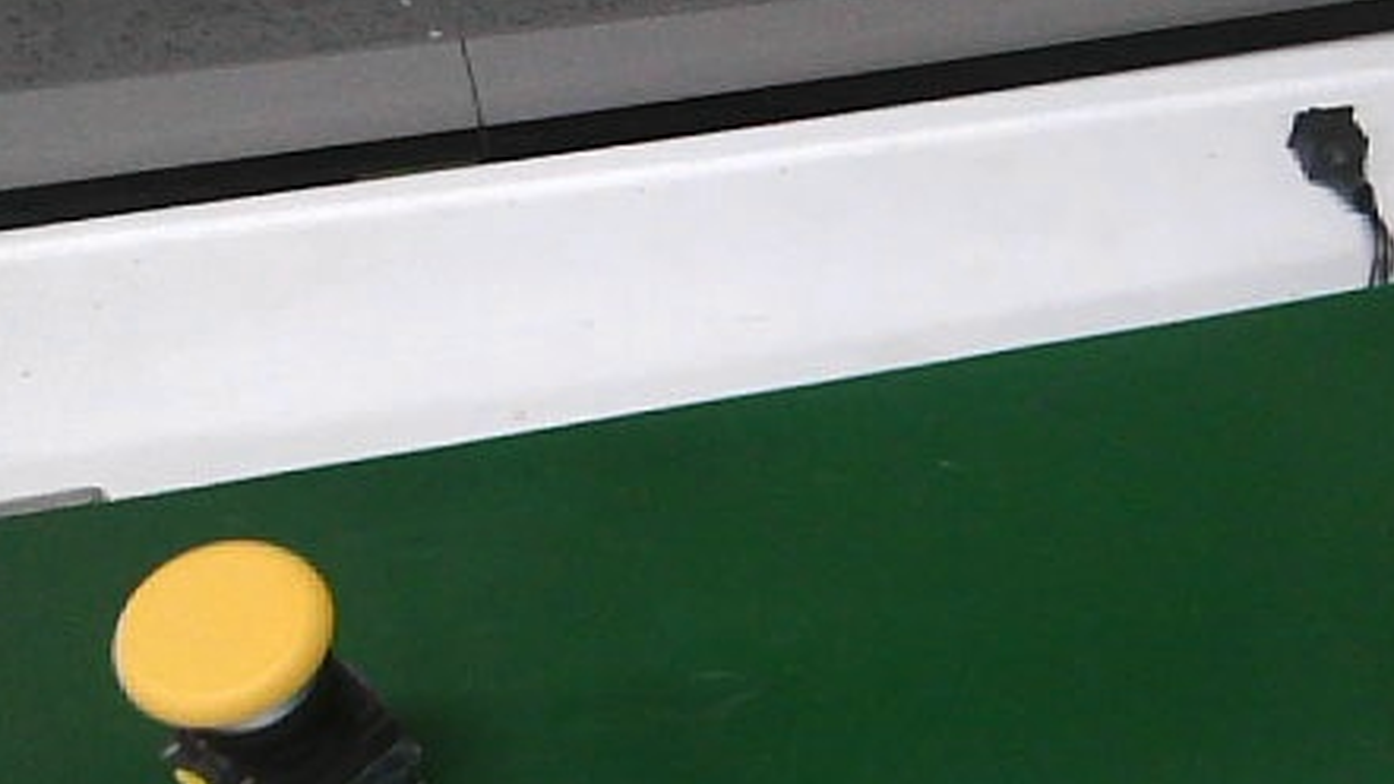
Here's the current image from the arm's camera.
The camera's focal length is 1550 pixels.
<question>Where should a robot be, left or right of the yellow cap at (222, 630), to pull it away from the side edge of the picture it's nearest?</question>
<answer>right</answer>
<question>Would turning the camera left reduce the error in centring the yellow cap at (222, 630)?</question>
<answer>yes</answer>
